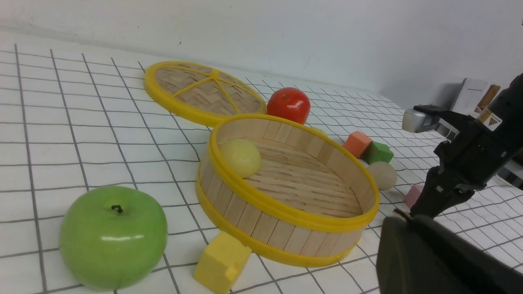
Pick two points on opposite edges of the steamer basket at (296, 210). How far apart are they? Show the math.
Real size ≈ 20.2 cm
Edge pixels: (209, 139), (358, 239)
Apparent size = √((358 − 209)² + (239 − 139)²) = 179 px
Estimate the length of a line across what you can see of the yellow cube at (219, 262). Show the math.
Real size ≈ 3.8 cm
Edge pixels: (203, 252), (239, 275)
Apparent size = √((239 − 203)² + (275 − 252)²) = 43 px
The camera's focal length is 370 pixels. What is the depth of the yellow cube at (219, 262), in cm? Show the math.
Distance from the camera = focal length × real size ÷ apparent size = 370 × 3.8 ÷ 43 = 32.7 cm
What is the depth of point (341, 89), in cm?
105.5
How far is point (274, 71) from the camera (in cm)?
91.6
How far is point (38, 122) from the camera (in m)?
0.429
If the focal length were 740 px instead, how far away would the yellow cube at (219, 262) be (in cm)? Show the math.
Distance from the camera = focal length × real size ÷ apparent size = 740 × 3.8 ÷ 43 = 65.4 cm
